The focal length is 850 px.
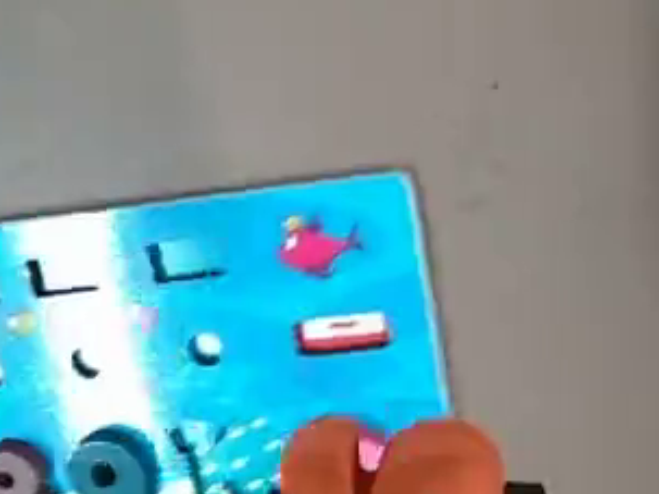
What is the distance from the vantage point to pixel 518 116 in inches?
10.48

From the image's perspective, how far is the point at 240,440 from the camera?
1.038 feet

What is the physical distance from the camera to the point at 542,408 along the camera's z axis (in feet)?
0.958

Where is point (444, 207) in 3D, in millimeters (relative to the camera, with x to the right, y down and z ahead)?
(39, -13, 280)

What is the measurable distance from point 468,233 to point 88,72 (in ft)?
0.454

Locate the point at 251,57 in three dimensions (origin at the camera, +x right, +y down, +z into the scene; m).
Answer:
(-0.025, -0.062, 0.281)

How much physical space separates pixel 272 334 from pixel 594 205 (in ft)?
0.393

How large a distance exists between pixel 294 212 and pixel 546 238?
8.5 cm

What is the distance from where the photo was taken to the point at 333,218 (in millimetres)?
286

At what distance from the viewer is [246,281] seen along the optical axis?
0.983 ft

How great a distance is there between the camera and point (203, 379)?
313mm

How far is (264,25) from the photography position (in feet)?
0.908

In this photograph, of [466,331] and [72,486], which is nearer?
[466,331]

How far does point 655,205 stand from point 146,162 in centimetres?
17.2

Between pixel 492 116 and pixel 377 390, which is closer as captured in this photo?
pixel 492 116

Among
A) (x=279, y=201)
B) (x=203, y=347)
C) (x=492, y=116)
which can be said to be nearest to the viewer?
(x=492, y=116)

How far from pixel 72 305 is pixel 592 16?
0.673ft

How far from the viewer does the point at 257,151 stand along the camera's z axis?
289 millimetres

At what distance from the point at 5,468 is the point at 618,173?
0.805 ft

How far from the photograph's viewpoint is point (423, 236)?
11.17 inches

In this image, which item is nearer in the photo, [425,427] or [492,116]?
[425,427]

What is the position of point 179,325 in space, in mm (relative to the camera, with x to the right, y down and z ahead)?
(-52, 27, 310)

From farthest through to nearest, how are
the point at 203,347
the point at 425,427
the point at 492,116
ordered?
the point at 203,347 → the point at 492,116 → the point at 425,427
